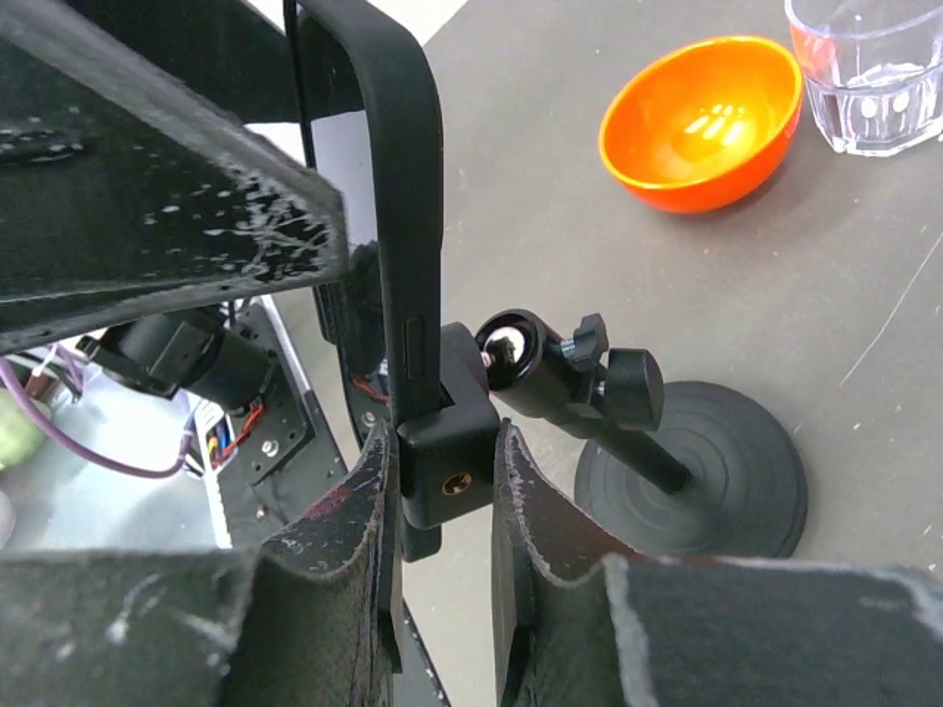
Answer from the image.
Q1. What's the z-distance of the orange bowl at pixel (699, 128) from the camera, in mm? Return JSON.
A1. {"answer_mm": 357}

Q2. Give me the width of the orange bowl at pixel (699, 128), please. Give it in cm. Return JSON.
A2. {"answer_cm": 10.9}

